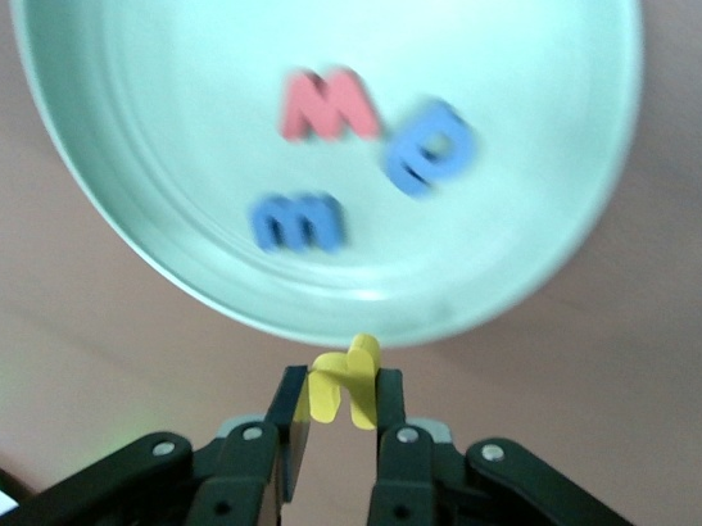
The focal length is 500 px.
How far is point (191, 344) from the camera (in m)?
0.272
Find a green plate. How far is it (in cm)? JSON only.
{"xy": [150, 66], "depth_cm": 18.6}
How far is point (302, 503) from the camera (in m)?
0.328
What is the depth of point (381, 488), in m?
0.092
